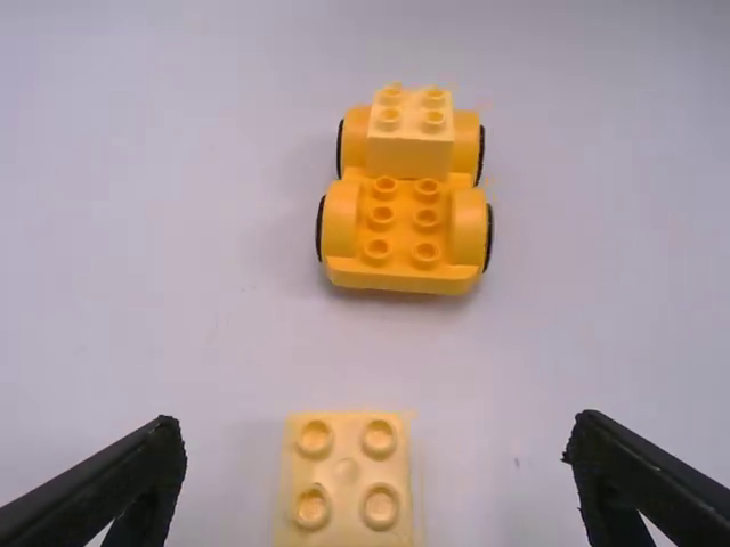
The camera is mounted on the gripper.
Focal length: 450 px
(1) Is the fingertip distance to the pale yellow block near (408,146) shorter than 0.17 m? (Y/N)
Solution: Y.
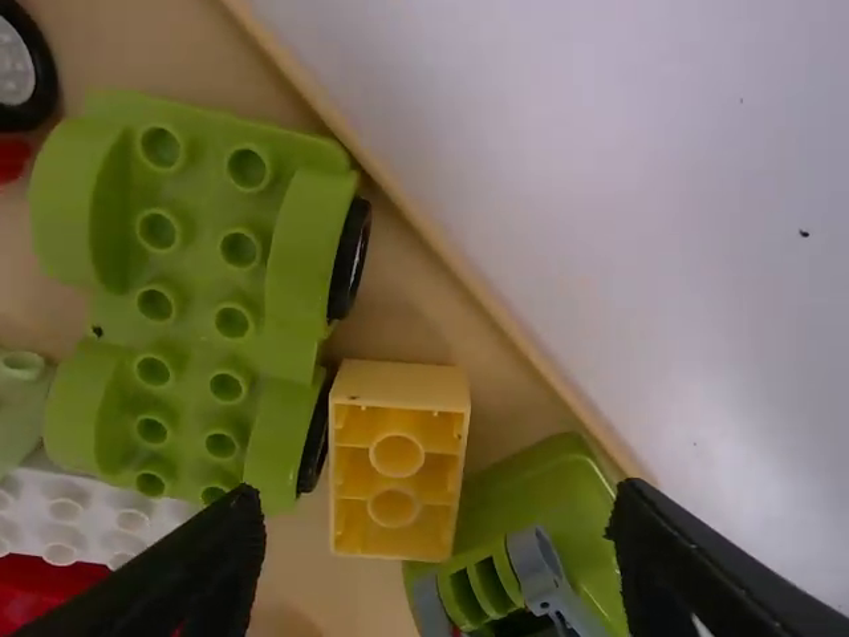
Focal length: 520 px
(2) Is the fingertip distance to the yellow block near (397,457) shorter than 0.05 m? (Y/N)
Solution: Y.
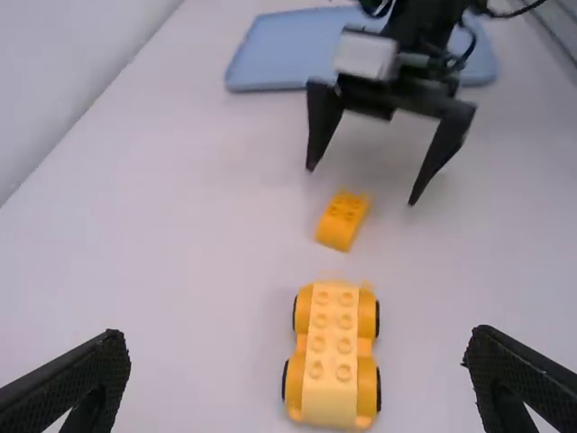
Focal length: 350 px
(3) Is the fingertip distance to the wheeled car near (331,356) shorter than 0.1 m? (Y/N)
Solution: N.
